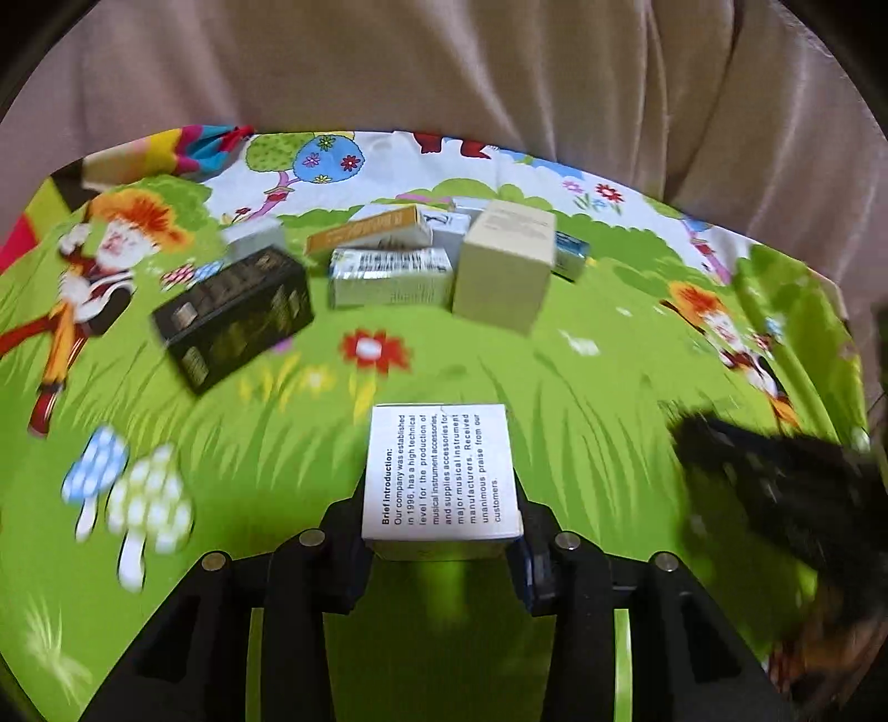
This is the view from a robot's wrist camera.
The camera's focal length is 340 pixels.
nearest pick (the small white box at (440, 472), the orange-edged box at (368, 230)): The small white box.
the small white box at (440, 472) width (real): 4.0 centimeters.
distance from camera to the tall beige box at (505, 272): 17.3 centimeters.
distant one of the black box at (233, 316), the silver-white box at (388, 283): The silver-white box.
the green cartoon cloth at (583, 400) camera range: 16.8 centimeters.
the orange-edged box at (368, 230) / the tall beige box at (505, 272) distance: 8.8 centimeters.
